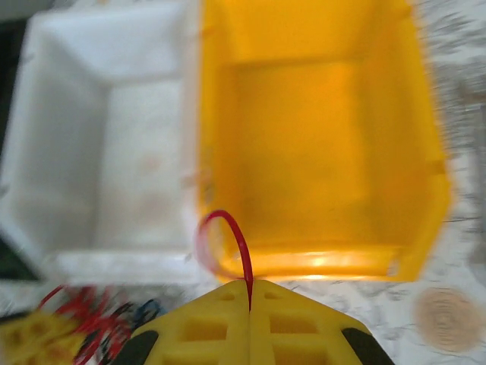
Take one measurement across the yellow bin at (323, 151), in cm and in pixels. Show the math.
True size: about 12.1 cm
Edges: (201, 140), (439, 140)
Size in pixels = 439 - 201 = 238 px
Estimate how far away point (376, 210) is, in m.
0.21
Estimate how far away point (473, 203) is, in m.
0.20
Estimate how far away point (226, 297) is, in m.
0.08
